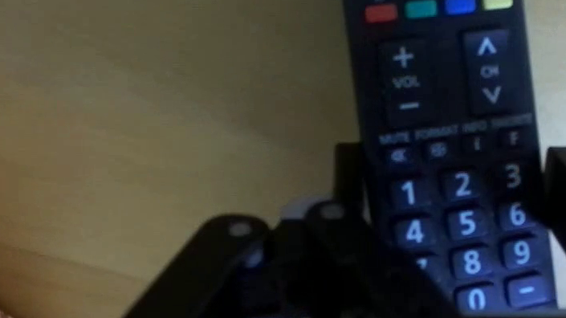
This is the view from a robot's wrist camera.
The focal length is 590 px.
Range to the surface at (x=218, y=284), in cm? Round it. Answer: 10 centimetres
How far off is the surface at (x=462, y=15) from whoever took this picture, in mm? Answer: 144 millimetres
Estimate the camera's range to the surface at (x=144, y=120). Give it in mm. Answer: 199 millimetres
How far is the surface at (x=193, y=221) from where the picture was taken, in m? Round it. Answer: 0.21 metres
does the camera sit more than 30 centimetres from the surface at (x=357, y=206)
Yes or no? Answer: no
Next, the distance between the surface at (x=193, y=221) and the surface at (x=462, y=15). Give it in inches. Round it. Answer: 4 inches
